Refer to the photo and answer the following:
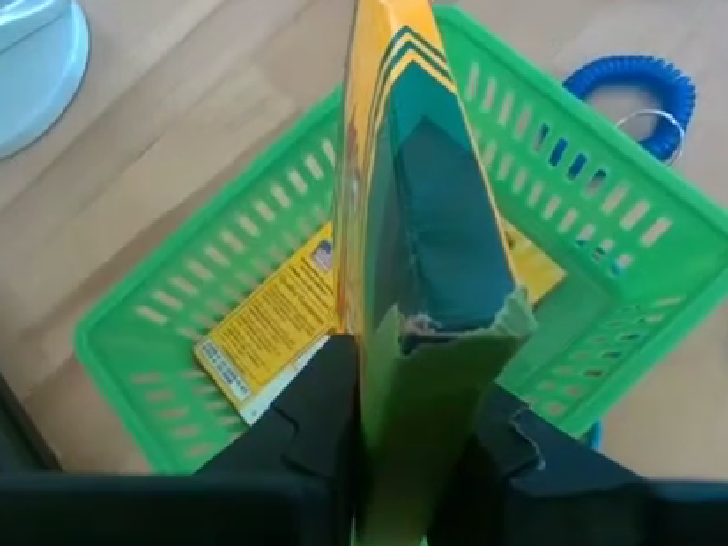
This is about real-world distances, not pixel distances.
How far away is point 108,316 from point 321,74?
0.446ft

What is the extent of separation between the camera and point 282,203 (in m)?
0.178

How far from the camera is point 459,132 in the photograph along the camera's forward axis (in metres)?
0.068

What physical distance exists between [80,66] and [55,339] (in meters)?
0.125

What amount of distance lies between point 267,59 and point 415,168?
0.203 metres

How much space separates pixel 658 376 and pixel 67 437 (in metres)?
0.215

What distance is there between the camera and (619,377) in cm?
14.3

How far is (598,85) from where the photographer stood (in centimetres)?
22.1

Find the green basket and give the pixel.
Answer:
(638,205)

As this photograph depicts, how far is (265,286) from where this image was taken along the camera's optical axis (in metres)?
0.192

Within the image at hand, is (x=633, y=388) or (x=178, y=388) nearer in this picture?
(x=178, y=388)

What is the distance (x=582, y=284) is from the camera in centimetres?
19.6

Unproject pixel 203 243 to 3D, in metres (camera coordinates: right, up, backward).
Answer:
(-0.049, 0.009, -0.169)

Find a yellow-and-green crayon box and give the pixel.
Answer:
(411, 242)

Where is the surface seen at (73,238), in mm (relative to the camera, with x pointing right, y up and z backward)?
(-123, 15, -233)

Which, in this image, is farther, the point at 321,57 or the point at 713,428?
the point at 321,57

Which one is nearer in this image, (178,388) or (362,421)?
(362,421)

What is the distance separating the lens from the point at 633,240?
170mm

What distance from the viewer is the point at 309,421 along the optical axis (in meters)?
0.070
